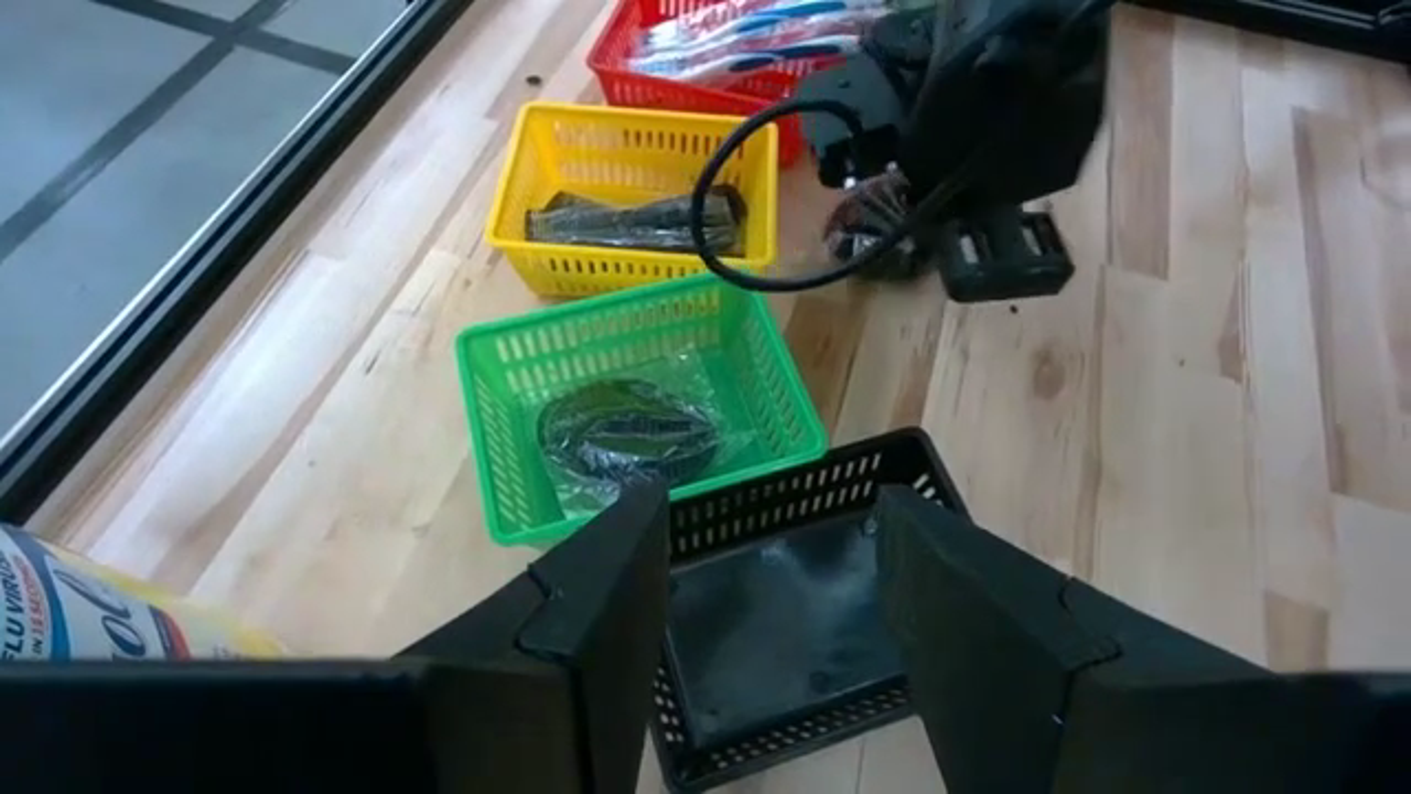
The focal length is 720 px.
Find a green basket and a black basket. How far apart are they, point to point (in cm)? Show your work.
Green basket: pixel (565, 345), depth ≈ 36.4 cm
Black basket: pixel (781, 680), depth ≈ 32.4 cm
Difference in the image plane ≈ 18.8 cm
Depth difference = 36.4 − 32.4 = 4.0 cm
Total distance = √(difference in the image plane² + depth difference²) = √(18.8² + 4.0²) = 19.2 cm
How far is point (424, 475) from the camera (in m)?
0.364
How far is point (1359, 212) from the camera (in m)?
0.487
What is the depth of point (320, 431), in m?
0.373
